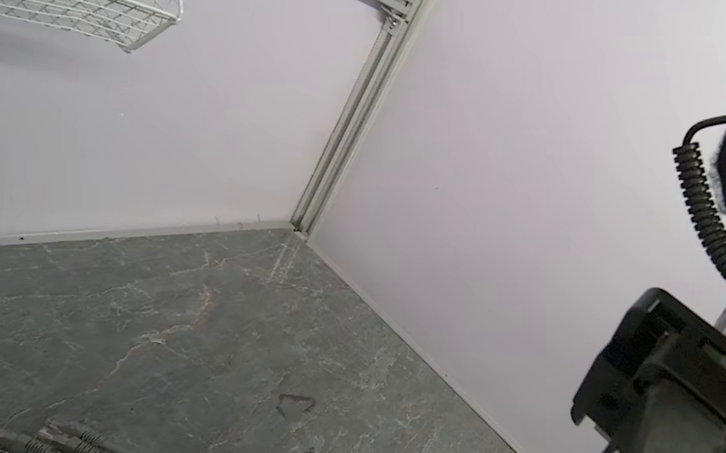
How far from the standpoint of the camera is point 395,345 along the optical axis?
78.6 cm

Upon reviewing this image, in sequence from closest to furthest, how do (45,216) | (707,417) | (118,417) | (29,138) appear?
(707,417) < (118,417) < (29,138) < (45,216)

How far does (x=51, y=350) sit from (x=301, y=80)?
1.457 feet

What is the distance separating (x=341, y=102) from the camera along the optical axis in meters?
0.91

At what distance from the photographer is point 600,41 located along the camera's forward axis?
673 millimetres

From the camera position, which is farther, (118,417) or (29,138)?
(29,138)

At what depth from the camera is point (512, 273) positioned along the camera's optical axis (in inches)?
29.81

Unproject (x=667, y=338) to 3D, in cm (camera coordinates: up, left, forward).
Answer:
(-3.0, -8.6, 12.9)

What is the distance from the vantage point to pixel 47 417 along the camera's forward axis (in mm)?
503

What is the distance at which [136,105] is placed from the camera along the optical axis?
27.03 inches

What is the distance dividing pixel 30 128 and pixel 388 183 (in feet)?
1.48

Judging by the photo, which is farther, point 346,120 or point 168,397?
point 346,120

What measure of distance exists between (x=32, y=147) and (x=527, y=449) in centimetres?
69.5

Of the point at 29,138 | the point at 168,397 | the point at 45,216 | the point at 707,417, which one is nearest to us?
the point at 707,417

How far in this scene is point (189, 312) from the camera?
0.67 meters

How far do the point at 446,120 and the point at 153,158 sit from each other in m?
0.40

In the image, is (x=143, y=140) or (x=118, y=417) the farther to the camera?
(x=143, y=140)

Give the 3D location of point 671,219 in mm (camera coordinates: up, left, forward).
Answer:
(10, -412, 617)

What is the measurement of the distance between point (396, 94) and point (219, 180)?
295mm

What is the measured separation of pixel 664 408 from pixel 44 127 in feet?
2.16

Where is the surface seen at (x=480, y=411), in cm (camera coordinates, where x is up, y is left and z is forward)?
(-27.0, -18.6, 78.5)

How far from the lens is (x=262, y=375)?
2.075 feet

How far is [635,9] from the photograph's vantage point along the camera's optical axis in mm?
642
